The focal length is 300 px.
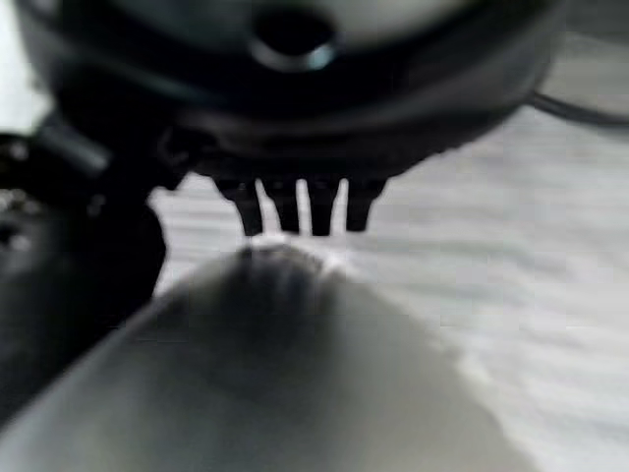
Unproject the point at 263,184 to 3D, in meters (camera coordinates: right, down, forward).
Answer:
(-0.018, -0.022, 0.107)

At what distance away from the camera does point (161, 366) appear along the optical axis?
0.218ft

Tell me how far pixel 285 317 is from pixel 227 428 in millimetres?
36

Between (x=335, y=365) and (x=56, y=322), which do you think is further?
(x=335, y=365)

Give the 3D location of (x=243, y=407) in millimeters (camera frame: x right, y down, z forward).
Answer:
(-16, 36, 67)

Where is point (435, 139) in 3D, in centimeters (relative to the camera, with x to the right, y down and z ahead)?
(2.5, -2.2, 6.2)

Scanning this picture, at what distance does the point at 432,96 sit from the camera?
0.168 ft

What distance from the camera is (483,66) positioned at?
4.8 centimetres

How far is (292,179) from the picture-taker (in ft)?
0.27

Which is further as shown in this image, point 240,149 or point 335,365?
point 335,365

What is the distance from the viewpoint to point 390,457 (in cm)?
7.2

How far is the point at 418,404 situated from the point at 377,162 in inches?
2.87

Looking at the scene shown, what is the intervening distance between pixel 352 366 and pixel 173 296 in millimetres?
56

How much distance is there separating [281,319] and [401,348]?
1.79 inches

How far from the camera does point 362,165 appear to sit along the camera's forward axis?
7.3 cm

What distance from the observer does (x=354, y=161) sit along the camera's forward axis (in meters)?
0.07

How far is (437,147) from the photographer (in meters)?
0.07

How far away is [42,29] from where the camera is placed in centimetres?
4.2

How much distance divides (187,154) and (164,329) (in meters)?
0.04

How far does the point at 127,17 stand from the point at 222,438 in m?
0.07
